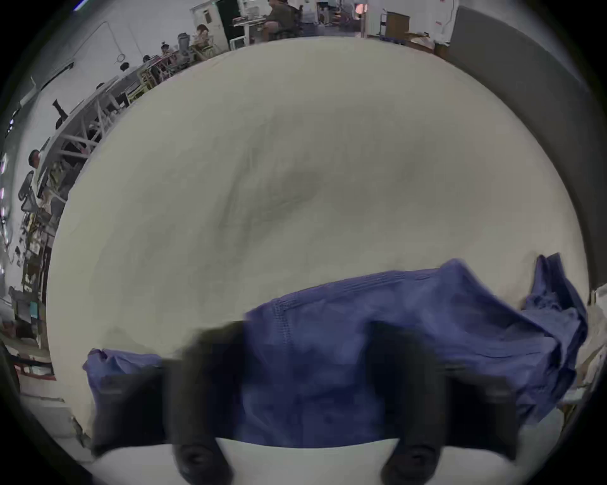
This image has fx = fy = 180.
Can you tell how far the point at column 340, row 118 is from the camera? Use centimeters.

14.6 centimeters

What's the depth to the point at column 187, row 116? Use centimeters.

19.4 centimeters

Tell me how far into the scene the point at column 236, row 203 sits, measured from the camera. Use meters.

0.132 meters

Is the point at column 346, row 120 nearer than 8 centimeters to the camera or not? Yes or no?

no

